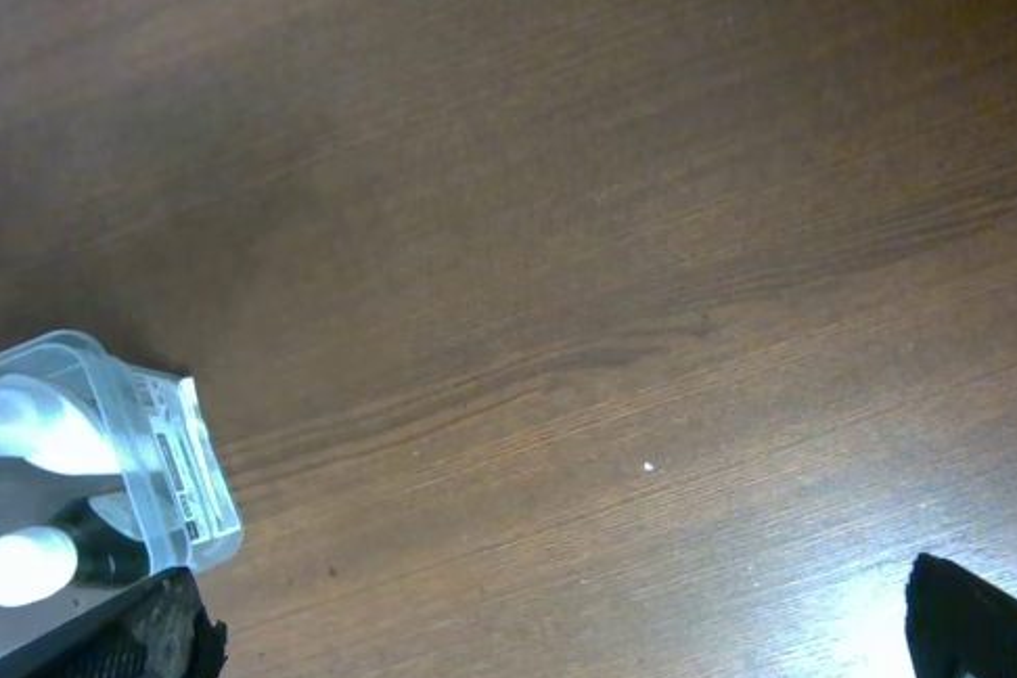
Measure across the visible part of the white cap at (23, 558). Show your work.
Actual size: about 3.2 cm
Edge pixels: (13, 531), (39, 600)
Size in the image = sqrt((39 - 13)^2 + (600 - 531)^2) = 74 px
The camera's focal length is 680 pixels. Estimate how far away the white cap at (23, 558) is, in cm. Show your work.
Distance = focal length * actual size / size in the image = 680 * 3.2 / 74 = 29.4 cm
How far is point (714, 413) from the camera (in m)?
0.386
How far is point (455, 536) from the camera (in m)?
0.385
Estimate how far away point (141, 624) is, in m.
0.078
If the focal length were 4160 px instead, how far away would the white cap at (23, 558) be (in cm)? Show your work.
Distance = focal length * actual size / size in the image = 4160 * 3.2 / 74 = 179.9 cm
